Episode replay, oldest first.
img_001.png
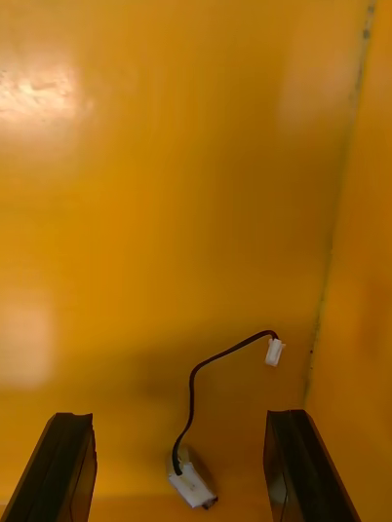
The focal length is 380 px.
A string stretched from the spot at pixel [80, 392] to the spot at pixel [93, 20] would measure 11.9 cm.
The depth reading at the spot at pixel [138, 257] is 12.3 cm.
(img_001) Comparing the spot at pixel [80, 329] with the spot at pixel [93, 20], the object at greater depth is the spot at pixel [80, 329].
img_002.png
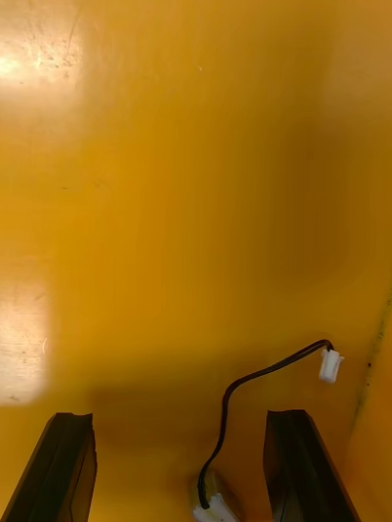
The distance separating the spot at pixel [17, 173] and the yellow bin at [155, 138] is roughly 3.2 cm.
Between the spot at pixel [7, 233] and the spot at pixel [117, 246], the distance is 2.6 cm.
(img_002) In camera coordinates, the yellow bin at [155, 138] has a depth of 8.7 cm.
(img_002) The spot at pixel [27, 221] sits 9.0 cm from the camera.
